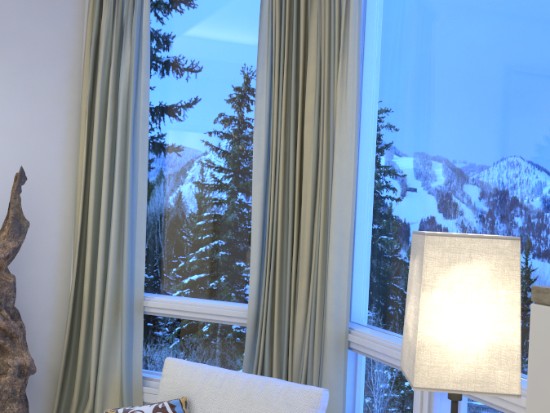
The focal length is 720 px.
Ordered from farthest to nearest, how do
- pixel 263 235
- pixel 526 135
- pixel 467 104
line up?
1. pixel 263 235
2. pixel 467 104
3. pixel 526 135

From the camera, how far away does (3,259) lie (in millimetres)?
3123

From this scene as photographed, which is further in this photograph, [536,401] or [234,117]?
[234,117]

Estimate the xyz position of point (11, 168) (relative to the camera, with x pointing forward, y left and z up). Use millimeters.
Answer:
(3360, 1252, 181)

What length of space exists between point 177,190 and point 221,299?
550 mm

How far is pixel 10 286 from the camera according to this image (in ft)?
10.4

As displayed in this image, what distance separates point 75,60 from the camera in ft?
11.4

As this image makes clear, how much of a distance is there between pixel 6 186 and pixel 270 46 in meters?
1.41

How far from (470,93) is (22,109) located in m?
2.13

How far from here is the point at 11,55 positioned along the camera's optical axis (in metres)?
3.35

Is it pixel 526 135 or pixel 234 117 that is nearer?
pixel 526 135

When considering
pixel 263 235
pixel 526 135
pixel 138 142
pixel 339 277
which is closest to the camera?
pixel 526 135

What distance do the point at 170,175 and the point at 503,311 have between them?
84.5 inches

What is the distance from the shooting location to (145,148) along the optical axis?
3.33 meters

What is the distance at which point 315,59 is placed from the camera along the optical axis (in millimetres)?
2962

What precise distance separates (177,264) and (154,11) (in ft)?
3.97

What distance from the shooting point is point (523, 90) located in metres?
2.04

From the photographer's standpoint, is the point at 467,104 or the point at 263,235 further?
the point at 263,235

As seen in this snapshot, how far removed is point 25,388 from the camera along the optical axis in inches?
123

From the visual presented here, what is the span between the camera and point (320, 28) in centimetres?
293

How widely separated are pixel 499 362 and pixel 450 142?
100 centimetres

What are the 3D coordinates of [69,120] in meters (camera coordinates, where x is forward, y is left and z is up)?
(3.46, 1.00, 0.42)

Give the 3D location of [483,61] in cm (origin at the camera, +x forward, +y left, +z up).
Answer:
(220, -62, 43)
